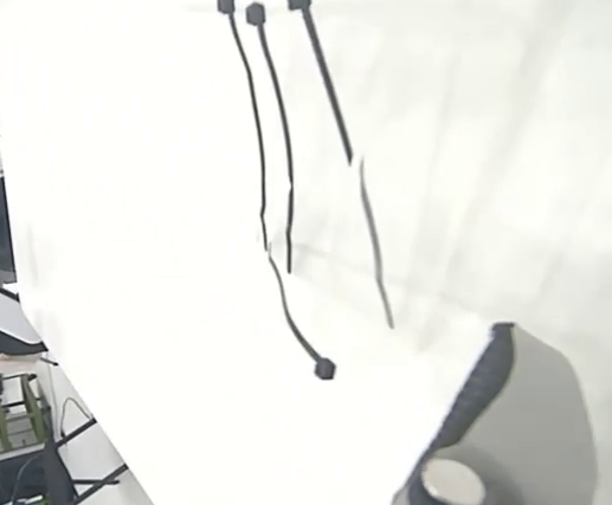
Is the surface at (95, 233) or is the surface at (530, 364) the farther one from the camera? surface at (95, 233)
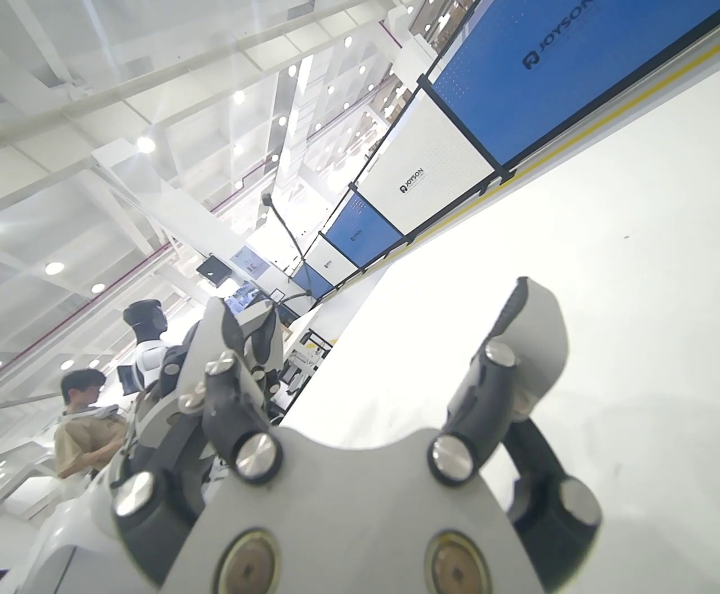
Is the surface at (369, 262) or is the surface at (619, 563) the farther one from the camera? surface at (369, 262)
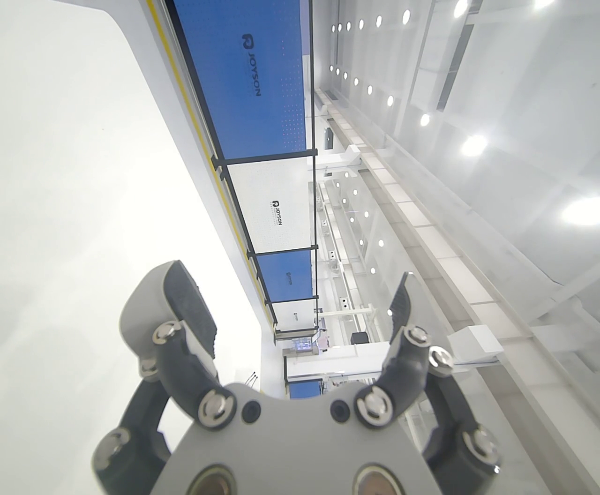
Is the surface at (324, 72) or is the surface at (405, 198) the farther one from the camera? surface at (324, 72)
